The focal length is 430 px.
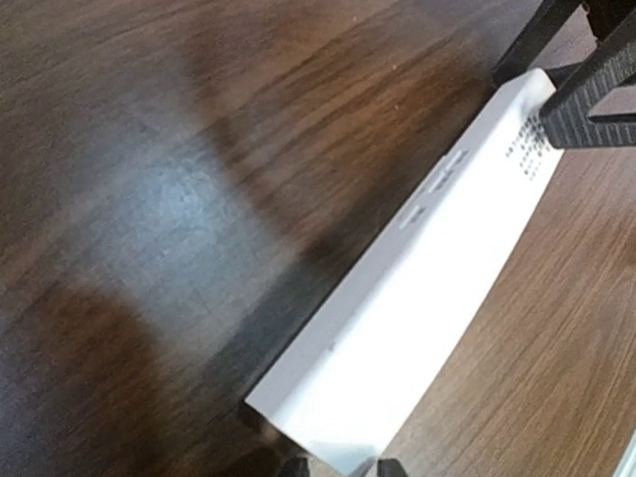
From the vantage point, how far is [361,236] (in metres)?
0.125

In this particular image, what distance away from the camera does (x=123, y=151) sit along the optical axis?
0.100 m

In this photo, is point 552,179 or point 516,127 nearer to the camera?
point 516,127

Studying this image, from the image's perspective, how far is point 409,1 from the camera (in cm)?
14.8

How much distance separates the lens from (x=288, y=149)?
119 millimetres

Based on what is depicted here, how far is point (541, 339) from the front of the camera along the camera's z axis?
0.156 m

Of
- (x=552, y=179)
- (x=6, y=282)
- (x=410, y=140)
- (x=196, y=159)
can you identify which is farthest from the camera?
(x=552, y=179)

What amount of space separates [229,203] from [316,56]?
0.056m

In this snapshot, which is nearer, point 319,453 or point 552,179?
point 319,453

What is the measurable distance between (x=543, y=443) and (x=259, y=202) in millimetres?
154

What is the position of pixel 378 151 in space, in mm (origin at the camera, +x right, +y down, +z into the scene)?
(19, -27, 132)

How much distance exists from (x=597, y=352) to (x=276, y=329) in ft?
0.543

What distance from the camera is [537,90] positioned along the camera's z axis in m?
0.135

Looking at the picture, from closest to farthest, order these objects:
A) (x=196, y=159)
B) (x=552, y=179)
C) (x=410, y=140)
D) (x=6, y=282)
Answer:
(x=6, y=282) < (x=196, y=159) < (x=410, y=140) < (x=552, y=179)

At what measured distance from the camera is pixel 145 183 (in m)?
0.101

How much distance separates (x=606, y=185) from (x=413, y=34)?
0.458ft

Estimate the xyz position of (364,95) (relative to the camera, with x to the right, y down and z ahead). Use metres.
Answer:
(0.015, -0.046, 0.133)

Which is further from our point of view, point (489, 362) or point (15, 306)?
point (489, 362)

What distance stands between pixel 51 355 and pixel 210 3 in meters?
0.107

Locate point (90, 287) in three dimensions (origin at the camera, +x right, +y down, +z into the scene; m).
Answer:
(-0.055, 0.011, 0.093)

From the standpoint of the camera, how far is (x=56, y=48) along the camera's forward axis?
9.4 cm

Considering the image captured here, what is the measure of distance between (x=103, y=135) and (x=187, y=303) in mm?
48

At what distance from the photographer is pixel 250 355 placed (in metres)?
0.107
